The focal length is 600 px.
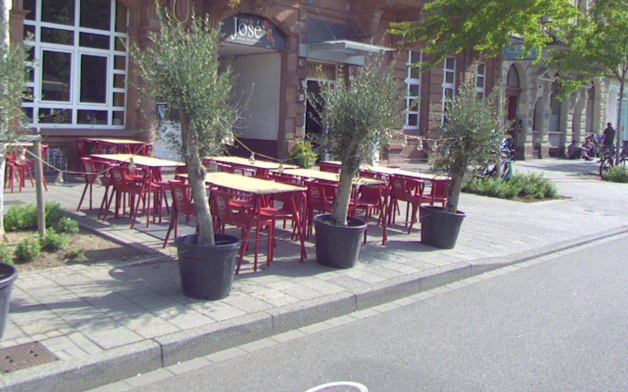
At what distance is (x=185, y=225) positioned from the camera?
7.33 m

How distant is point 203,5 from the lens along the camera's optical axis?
13.3m

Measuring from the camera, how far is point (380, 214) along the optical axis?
900cm

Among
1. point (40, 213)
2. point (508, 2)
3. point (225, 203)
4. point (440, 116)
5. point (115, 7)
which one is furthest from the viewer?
point (508, 2)

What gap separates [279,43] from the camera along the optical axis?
605 inches

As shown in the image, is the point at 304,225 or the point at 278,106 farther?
the point at 278,106

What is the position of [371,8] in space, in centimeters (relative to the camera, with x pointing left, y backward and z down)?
(-161, -1694, -508)

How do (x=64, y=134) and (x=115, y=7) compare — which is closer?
(x=64, y=134)

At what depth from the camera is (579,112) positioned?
1246 inches

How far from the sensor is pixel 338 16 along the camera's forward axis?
1702 cm

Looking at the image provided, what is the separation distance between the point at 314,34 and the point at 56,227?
11.1 m

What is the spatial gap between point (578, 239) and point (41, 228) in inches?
282

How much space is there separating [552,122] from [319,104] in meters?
25.1

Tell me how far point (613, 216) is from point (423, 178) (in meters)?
4.43

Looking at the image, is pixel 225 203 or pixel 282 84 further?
pixel 282 84

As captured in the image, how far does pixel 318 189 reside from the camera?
6.93 meters

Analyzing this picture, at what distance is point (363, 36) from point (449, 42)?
428cm

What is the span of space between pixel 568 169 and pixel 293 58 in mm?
10985

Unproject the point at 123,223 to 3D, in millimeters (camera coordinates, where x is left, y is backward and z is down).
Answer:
(2326, -7195, 332)

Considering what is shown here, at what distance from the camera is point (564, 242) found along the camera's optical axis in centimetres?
877

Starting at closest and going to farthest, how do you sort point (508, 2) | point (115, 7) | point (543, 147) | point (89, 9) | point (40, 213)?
point (40, 213)
point (115, 7)
point (508, 2)
point (89, 9)
point (543, 147)

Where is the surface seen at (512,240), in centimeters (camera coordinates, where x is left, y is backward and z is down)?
(-257, -851, 54)

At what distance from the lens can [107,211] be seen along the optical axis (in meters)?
7.61
